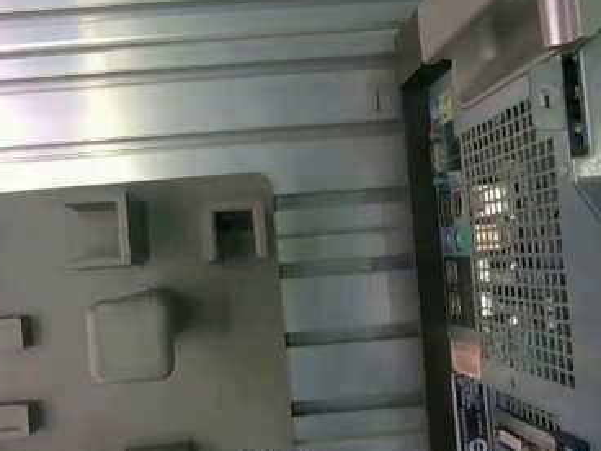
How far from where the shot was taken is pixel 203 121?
37.4cm

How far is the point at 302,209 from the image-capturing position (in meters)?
0.379

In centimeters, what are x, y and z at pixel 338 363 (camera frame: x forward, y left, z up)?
(37.6, -2.1, -7.9)

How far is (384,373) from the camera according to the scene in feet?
1.243

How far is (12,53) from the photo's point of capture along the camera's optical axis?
363 millimetres

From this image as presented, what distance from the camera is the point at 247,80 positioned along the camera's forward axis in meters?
0.379

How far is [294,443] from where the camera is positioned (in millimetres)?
366

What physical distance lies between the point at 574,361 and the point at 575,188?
62 millimetres

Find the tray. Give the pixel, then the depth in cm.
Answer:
(204,376), 36.0 cm

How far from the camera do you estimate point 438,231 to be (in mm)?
368

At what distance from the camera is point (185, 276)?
36.1 cm

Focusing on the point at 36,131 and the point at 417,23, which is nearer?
the point at 417,23

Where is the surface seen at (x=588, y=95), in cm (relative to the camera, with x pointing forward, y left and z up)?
(23.8, -10.0, 4.5)

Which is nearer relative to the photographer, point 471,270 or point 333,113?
point 471,270

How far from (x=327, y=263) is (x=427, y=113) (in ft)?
0.331

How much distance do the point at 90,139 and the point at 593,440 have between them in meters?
0.287

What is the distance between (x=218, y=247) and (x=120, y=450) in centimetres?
12.6

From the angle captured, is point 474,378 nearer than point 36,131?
Yes
